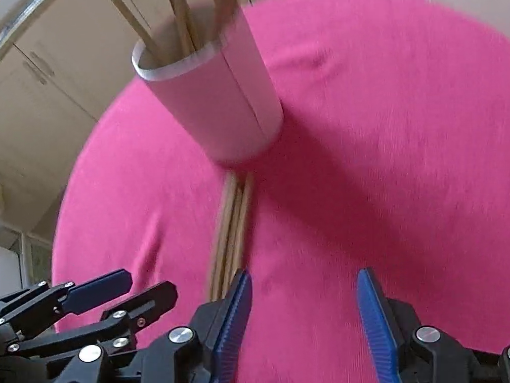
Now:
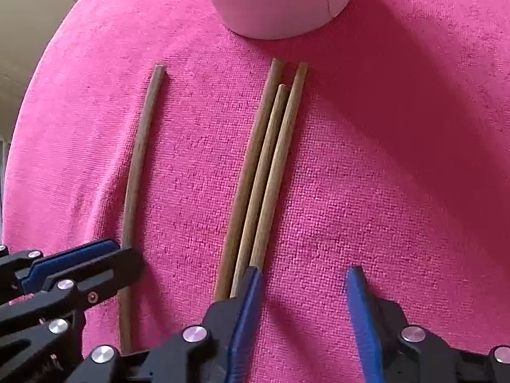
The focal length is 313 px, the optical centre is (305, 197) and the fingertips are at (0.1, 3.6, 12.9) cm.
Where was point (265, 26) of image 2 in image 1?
[227, 153]
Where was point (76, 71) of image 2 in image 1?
[105, 181]
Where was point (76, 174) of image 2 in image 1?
[115, 258]
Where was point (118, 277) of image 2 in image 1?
[158, 305]
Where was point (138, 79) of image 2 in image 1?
[152, 188]
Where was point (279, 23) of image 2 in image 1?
[235, 151]
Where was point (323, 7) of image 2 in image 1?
[260, 137]
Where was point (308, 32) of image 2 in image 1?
[256, 156]
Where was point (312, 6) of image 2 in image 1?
[252, 138]
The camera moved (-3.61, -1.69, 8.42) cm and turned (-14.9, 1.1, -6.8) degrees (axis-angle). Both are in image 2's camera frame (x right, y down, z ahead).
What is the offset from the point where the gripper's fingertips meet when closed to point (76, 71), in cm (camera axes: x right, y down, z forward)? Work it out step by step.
Same point in image 1: (105, 181)
Lens distortion: too large to triangulate
Estimated depth ≈ 16.9 cm
Right of the camera ≈ -16.7 cm
Down from the camera ≈ -9.2 cm
Offset = (right, down, depth) - fingertips = (-16.7, -9.2, 16.9) - (0.1, 3.6, 12.9) = (-16.8, -12.8, 4.0) cm
Would the fingertips close on that exact spot? no
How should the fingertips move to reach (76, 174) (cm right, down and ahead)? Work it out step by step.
Same point in image 1: (115, 258)
Lens distortion: too large to triangulate
Estimated depth ≈ 15.4 cm
Right of the camera ≈ -14.1 cm
Down from the camera ≈ -1.4 cm
Offset = (right, down, depth) - fingertips = (-14.1, -1.4, 15.4) - (0.1, 3.6, 12.9) = (-14.2, -5.0, 2.5) cm
Would the fingertips close on that exact spot? no
